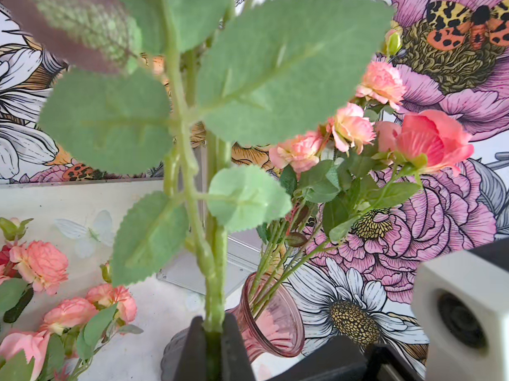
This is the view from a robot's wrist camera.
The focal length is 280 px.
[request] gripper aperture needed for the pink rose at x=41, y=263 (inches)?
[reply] Approx. 2.5 in.
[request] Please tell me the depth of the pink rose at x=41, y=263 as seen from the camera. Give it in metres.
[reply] Approx. 0.359 m.
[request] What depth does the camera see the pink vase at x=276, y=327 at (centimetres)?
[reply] Approx. 37.1 cm.
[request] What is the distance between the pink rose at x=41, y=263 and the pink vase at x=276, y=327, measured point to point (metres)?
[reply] Approx. 0.316 m.
